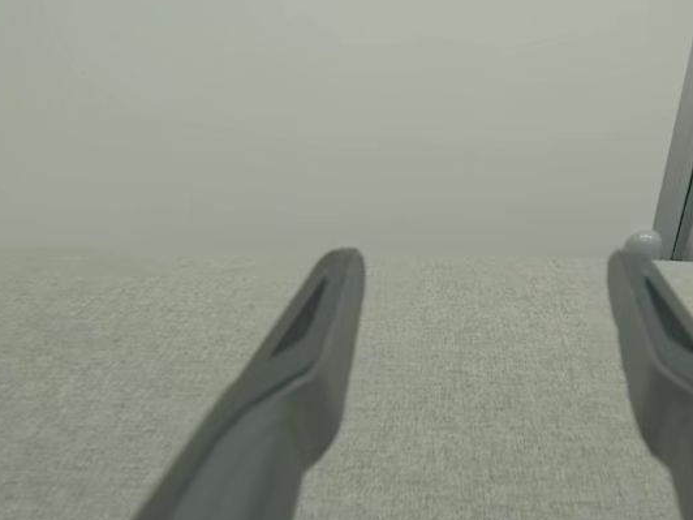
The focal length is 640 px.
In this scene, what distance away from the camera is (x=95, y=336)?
0.322m

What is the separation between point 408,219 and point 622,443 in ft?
1.552

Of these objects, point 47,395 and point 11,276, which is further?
point 11,276

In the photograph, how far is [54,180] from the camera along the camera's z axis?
73.6cm

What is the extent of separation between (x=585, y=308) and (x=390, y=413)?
0.406 ft

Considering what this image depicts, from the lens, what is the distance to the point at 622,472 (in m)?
0.213

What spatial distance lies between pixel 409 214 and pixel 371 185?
50 millimetres

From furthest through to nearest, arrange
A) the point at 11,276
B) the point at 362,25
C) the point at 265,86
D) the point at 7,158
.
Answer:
the point at 7,158 > the point at 265,86 > the point at 362,25 > the point at 11,276

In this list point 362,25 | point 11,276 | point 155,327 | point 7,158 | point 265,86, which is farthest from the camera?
point 7,158

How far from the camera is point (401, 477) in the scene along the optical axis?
22.5 cm

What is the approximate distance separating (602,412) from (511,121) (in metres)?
0.420

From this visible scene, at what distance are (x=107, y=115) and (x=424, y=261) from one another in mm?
441

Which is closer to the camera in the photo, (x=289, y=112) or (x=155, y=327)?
(x=155, y=327)

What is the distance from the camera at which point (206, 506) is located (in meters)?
0.068

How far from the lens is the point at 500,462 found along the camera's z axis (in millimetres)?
225

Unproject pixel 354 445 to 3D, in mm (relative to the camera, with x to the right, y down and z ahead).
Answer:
(4, 67, 241)

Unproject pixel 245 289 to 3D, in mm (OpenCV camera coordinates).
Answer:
(-50, 15, 351)

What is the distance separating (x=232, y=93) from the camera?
648mm

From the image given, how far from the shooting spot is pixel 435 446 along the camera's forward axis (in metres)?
0.236

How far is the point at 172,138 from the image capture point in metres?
0.685

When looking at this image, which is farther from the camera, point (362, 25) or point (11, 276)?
point (362, 25)

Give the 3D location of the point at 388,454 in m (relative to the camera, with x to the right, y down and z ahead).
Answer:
(0.016, 0.070, 0.235)

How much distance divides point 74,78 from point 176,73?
0.322 ft
